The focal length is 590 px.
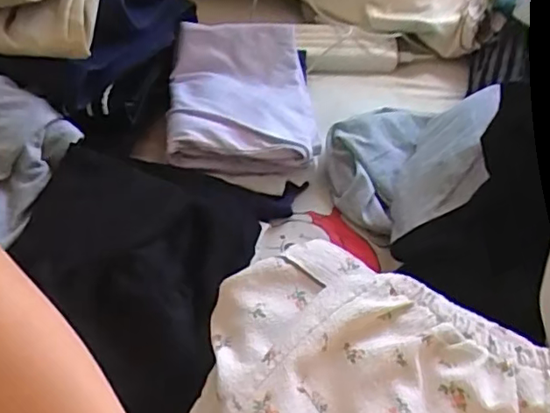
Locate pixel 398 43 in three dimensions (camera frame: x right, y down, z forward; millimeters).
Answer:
(155, -205, 740)

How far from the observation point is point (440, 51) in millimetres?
748

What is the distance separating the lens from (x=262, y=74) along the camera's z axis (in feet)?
2.078

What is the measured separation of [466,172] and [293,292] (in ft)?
0.689

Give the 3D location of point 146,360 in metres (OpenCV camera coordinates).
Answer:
(-0.082, 0.098, 0.375)

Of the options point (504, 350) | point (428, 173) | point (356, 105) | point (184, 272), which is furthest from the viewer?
point (356, 105)

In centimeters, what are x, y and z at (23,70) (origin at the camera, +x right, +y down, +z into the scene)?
(-20.7, -11.2, 48.5)

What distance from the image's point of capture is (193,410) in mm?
377

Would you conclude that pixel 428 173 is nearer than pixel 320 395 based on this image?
No

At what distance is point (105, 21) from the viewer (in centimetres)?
52.9

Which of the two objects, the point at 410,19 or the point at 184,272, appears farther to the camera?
the point at 410,19

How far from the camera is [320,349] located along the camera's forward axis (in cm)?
35.3

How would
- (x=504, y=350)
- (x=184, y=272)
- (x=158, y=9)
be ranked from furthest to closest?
(x=158, y=9)
(x=184, y=272)
(x=504, y=350)

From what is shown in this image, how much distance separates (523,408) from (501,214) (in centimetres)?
18.0

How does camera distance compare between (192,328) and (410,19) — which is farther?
(410,19)

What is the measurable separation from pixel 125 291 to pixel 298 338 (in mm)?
119

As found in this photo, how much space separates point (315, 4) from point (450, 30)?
7.05 inches

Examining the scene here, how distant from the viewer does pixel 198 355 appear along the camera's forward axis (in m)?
0.398

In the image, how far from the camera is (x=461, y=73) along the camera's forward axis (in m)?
0.749

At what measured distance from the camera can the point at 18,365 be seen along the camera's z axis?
21.8cm

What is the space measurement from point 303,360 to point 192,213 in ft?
0.500

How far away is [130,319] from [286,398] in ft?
0.381

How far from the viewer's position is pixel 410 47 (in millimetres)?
745
